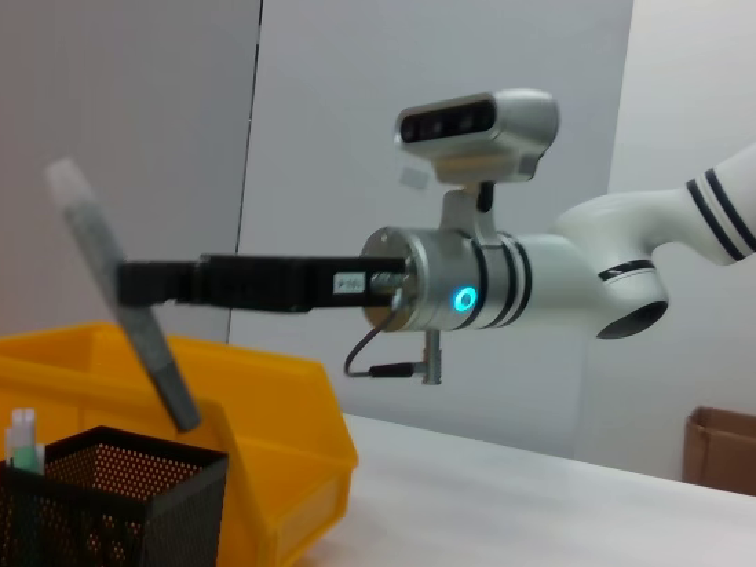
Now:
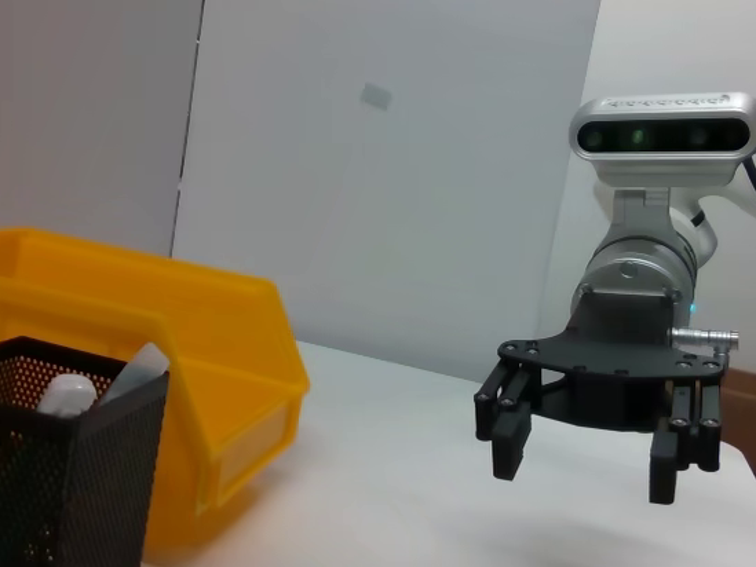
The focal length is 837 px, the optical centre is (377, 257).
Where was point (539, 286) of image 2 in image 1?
[581, 353]
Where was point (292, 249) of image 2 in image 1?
[342, 327]
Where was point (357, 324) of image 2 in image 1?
[407, 396]
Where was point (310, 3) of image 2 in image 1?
[349, 98]
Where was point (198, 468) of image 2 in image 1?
[258, 542]
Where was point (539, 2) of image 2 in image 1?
[563, 84]
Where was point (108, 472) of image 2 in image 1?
[177, 547]
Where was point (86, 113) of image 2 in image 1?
[148, 213]
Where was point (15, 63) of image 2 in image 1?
[86, 174]
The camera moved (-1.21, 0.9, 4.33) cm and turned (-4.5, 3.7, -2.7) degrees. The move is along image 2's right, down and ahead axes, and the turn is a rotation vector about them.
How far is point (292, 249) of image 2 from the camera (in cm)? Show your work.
In image 1: (342, 327)
Lens distortion: small
Without the rotation = (342, 327) rotated by (4.5, -3.7, 2.7) degrees = (286, 258)
Disparity in y = 258 - 249 = 9 px, too small to triangulate
Depth by eye ≈ 88.6 cm
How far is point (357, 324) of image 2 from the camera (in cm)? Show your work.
In image 1: (407, 396)
Lens distortion: small
Without the rotation = (407, 396) rotated by (4.5, -3.7, 2.7) degrees = (348, 329)
Disparity in x = 348 - 357 = -9 px, too small to triangulate
Depth by eye ≈ 88.0 cm
